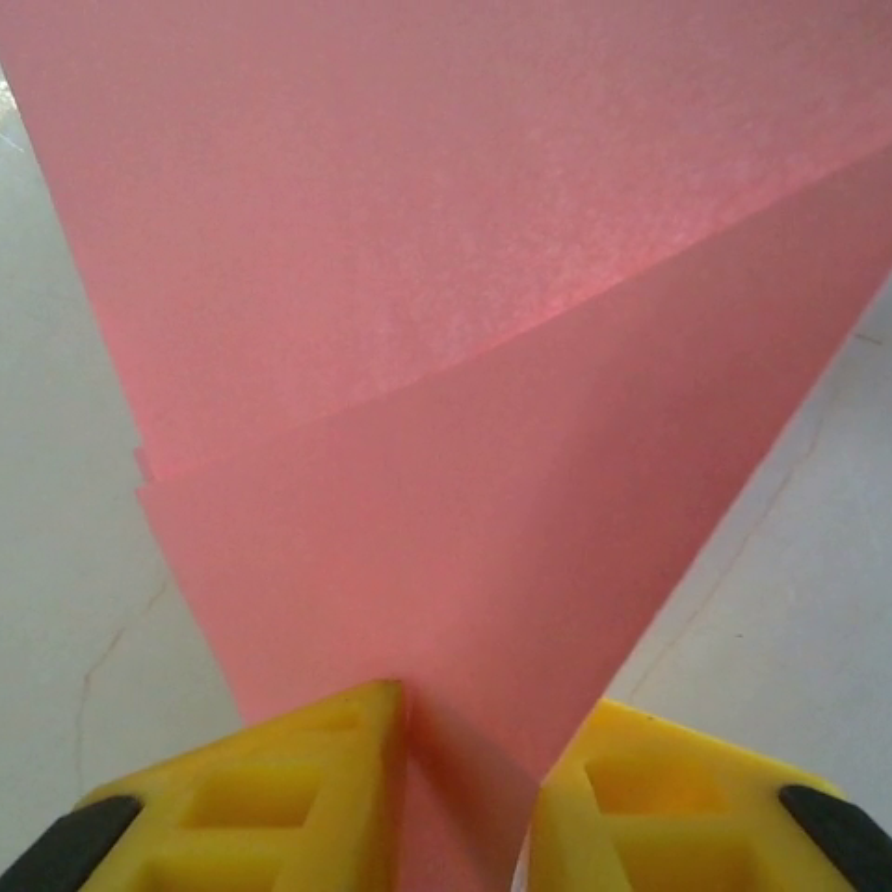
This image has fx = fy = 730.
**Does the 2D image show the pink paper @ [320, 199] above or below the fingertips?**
Above.

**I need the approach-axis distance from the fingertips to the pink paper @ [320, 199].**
1.0 inches.

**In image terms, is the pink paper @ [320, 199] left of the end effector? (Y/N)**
Y.

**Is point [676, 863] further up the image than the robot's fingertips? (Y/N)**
N.

